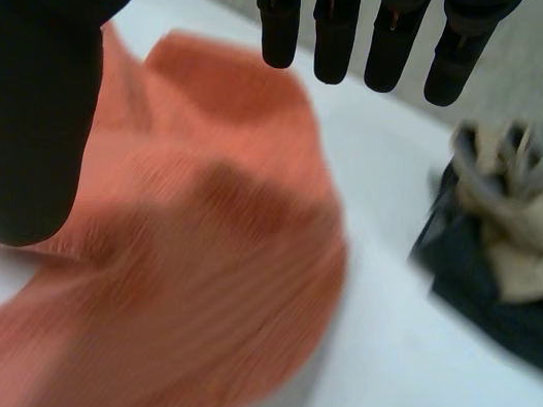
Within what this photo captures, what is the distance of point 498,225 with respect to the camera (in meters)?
0.289

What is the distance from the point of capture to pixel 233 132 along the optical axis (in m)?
0.373

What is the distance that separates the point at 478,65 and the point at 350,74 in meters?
0.189

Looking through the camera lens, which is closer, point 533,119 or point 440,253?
point 440,253

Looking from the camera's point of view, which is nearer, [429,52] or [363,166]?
[363,166]

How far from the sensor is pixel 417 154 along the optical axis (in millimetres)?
546

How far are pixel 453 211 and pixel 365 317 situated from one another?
14.0 cm

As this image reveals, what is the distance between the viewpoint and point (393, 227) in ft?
1.202

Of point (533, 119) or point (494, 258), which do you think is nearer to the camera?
point (494, 258)

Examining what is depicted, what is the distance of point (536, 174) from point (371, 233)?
0.126 meters

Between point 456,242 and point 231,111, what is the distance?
0.731ft

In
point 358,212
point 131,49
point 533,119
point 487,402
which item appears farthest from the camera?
point 533,119

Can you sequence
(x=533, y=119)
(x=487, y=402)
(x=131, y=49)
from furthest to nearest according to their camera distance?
(x=533, y=119), (x=131, y=49), (x=487, y=402)

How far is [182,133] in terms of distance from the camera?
13.74 inches

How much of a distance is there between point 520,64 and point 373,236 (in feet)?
1.412

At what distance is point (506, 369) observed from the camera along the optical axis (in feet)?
0.914

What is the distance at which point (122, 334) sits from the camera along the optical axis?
0.189 metres

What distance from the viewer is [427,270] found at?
0.331 meters

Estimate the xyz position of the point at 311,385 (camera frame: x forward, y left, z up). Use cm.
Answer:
(21.0, -2.1, -9.5)

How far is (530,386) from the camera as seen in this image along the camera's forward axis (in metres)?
0.273

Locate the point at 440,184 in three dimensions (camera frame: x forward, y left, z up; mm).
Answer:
(447, -184, 20)

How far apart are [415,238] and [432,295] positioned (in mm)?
71

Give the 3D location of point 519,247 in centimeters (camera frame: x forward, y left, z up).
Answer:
(27.3, -16.6, -3.0)
